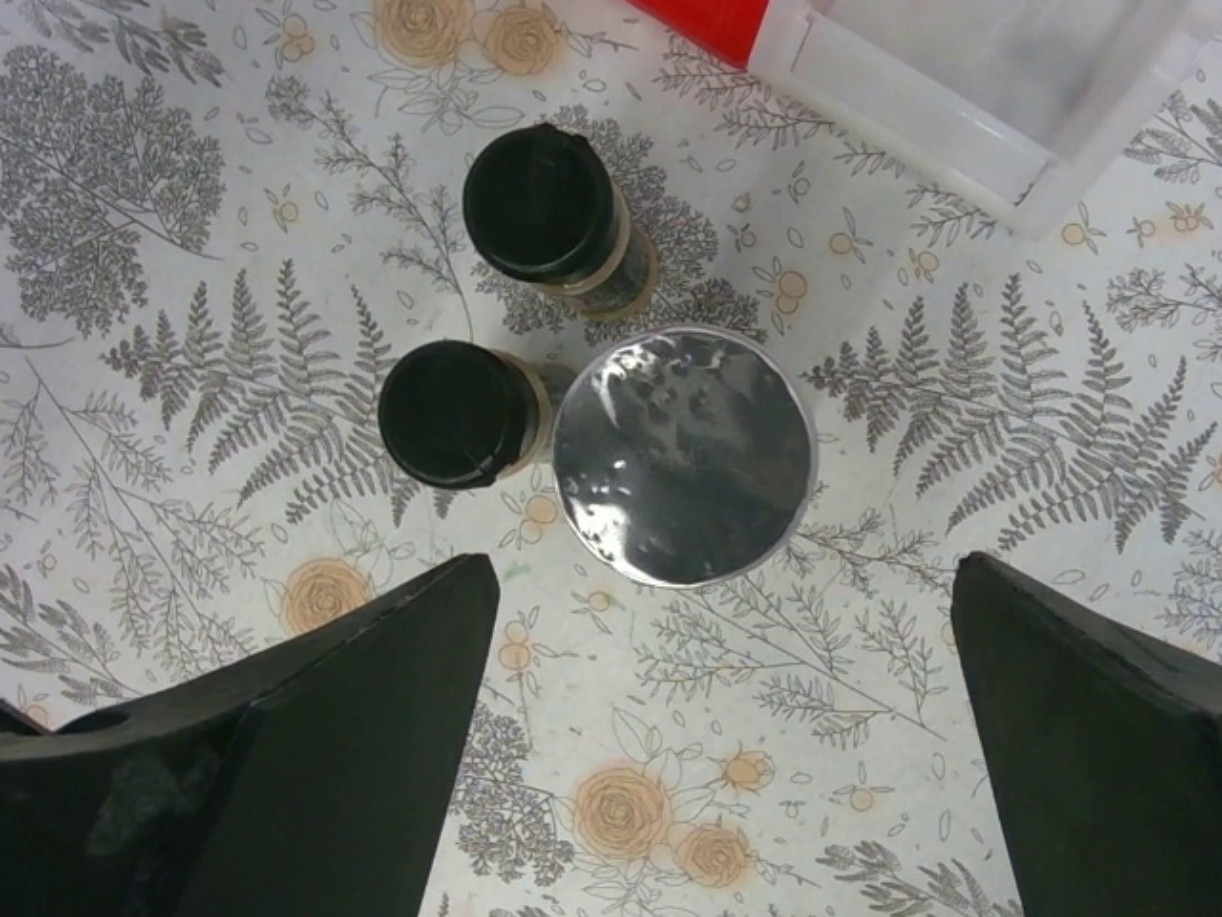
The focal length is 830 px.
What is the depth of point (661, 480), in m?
0.18
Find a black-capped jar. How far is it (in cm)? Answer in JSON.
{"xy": [556, 234], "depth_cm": 21.8}
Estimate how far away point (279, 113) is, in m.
0.33
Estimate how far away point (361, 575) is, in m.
0.34
